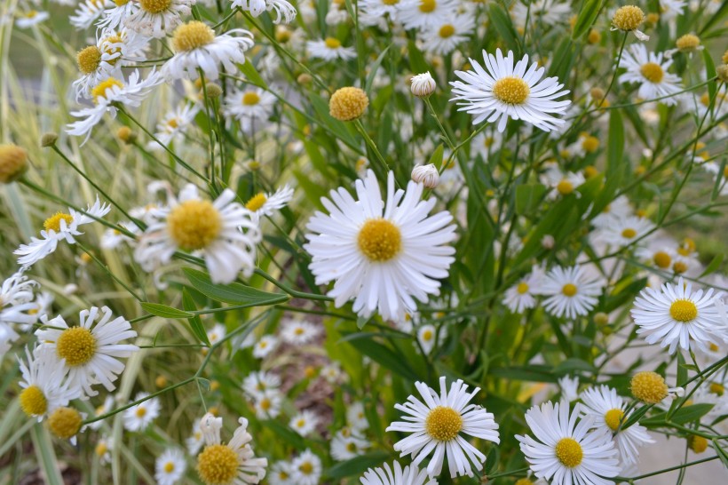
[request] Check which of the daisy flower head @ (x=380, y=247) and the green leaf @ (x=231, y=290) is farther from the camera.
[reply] the green leaf
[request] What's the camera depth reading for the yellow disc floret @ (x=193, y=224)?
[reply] ~0.117 m
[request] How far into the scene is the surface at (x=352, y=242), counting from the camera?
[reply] ~0.133 m
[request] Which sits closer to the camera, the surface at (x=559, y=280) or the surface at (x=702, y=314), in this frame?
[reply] the surface at (x=702, y=314)
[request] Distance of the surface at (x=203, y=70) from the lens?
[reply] ~0.146 m
